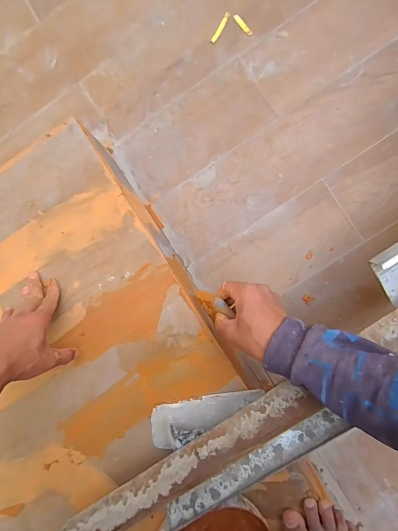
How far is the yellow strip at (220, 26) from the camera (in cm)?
57.2
